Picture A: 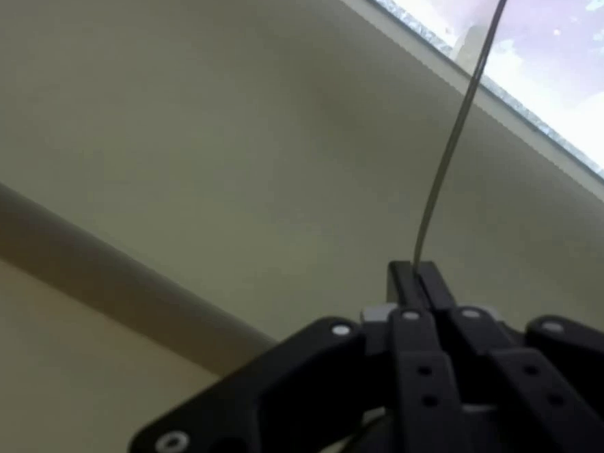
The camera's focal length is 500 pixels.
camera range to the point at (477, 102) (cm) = 31.7
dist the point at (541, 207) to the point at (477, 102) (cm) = 8.1
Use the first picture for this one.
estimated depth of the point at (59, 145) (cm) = 21.1
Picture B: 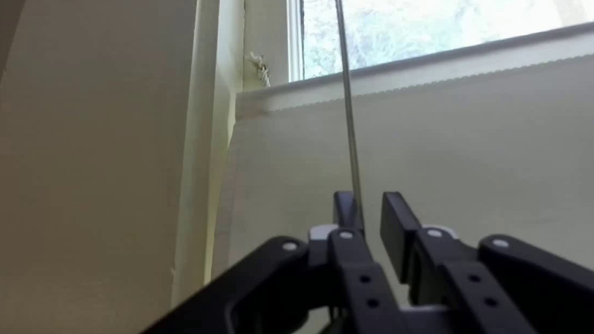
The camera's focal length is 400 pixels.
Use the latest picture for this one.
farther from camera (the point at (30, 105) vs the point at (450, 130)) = point at (30, 105)
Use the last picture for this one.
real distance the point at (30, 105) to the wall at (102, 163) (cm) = 8.3
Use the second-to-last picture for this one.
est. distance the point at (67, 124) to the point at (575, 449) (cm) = 21.2
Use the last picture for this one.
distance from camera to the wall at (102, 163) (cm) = 23.3
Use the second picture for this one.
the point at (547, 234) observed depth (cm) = 17.6
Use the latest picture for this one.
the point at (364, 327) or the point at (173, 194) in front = point at (364, 327)
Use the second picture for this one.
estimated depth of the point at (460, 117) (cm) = 21.3
